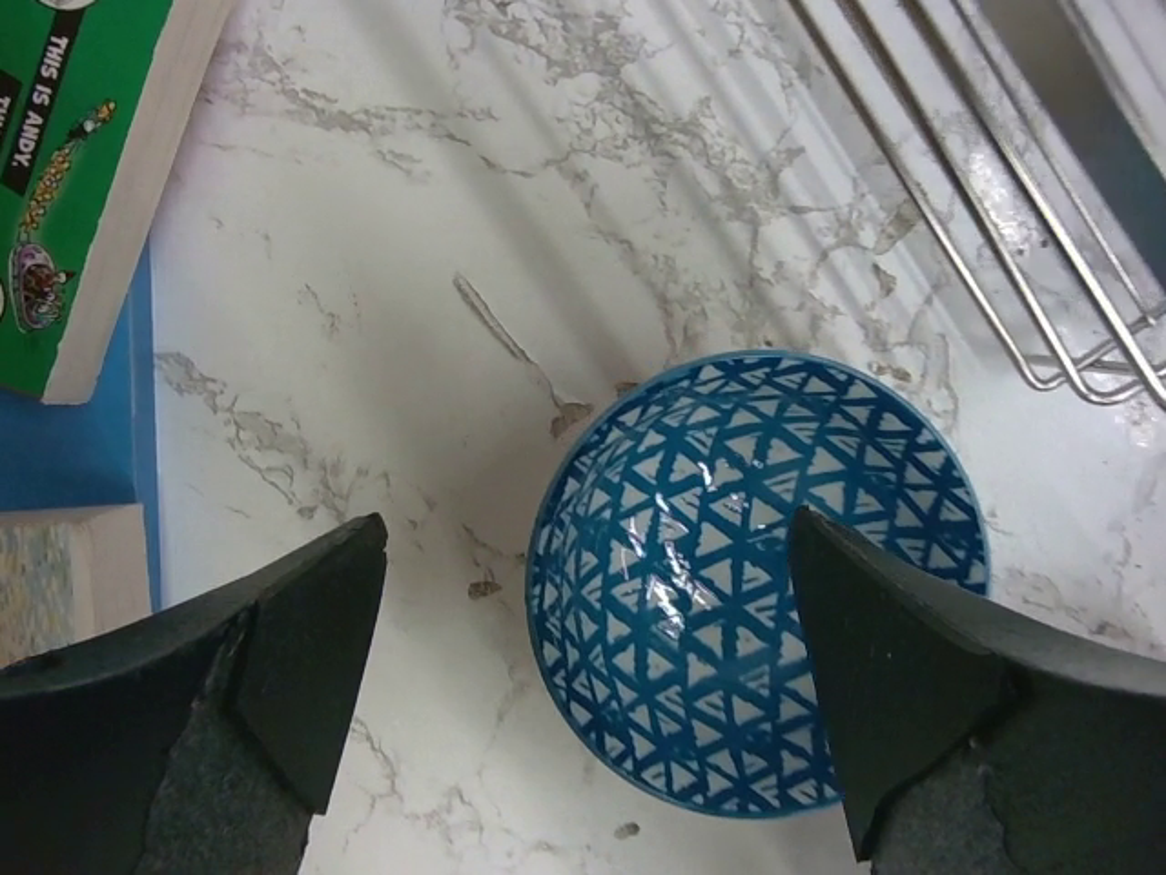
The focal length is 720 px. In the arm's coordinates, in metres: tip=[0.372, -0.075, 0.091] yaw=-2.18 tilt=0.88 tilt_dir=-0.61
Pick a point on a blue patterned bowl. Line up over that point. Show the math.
Blue patterned bowl: pixel (665, 633)
Spot straight below the gripper: (586, 510)
Gap right in the image ≈ 0.024 m
Gap up in the image ≈ -0.039 m
Image right, in the arm's axes = (cos(yaw), sin(yaw)) = (cos(-2.18), sin(-2.18)) = (-0.572, -0.820)
Image up, in the arm's axes = (-sin(yaw), cos(yaw)) = (0.820, -0.572)
Move = gap right * image right + gap up * image up = 0.024 * (-0.572, -0.820) + (-0.039) * (0.820, -0.572) = (-0.046, 0.003) m
Target = tip + move = (0.372, -0.075) + (-0.046, 0.003) = (0.326, -0.072) m
Length of the move = sqrt((-0.046)^2 + 0.003^2) = 0.046 m
Lined up to begin with (within 0.02 m)? 0.046 >= 0.02, so no
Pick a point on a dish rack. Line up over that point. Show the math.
Dish rack: pixel (1050, 82)
Spot straight below the gripper: (586, 510)
Gap right in the image ≈ 0.154 m
Gap up in the image ≈ 0.138 m
Image right, in the arm's axes = (cos(yaw), sin(yaw)) = (cos(-2.18), sin(-2.18)) = (-0.572, -0.820)
Image up, in the arm's axes = (-sin(yaw), cos(yaw)) = (0.820, -0.572)
Move = gap right * image right + gap up * image up = 0.154 * (-0.572, -0.820) + 0.138 * (0.820, -0.572) = (0.025, -0.205) m
Target = tip + move = (0.372, -0.075) + (0.025, -0.205) = (0.397, -0.280) m
Length of the move = sqrt(0.025^2 + (-0.205)^2) = 0.207 m
Lined up to begin with (within 0.02 m)? 0.207 >= 0.02, so no
